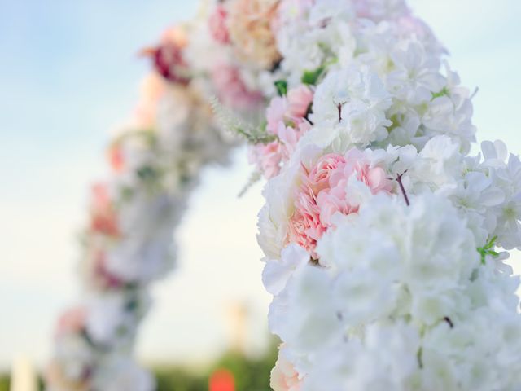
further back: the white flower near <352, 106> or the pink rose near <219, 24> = The pink rose
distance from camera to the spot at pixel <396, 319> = 77.2 cm
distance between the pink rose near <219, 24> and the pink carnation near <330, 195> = 76.5 cm
